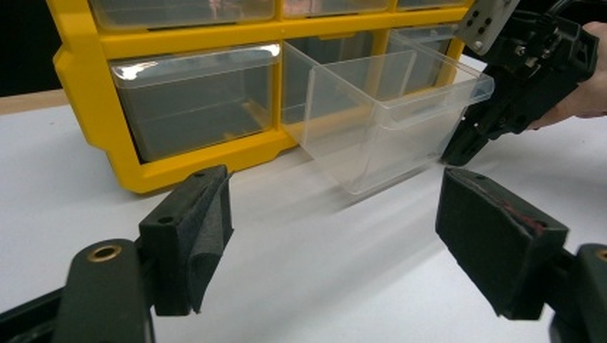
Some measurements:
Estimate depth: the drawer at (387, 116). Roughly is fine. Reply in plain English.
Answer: Seen from the camera, the drawer at (387, 116) lies at a depth of 181 millimetres.
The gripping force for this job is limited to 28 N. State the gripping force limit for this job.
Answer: The gripping force limit is 28 N.
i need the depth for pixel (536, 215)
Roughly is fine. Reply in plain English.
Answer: Seen from the camera, pixel (536, 215) lies at a depth of 71 millimetres.
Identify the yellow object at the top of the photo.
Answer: It is a storage cabinet with small drawers.
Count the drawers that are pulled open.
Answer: One drawer.
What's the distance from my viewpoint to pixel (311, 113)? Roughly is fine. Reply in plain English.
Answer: From the lens, pixel (311, 113) is about 244 millimetres away.
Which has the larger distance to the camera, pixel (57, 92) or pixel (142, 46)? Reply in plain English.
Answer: Between pixel (142, 46) and pixel (57, 92), the one that lies farther from the camera is pixel (57, 92).
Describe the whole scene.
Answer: A yellow storage cabinet with clear plastic drawers sits on a white surface, and one of its drawers is pulled open. A black mechanical device with a hand behind it is beside the open drawer on the right. Two dark gripper fingers reach in from the lower left and lower right.
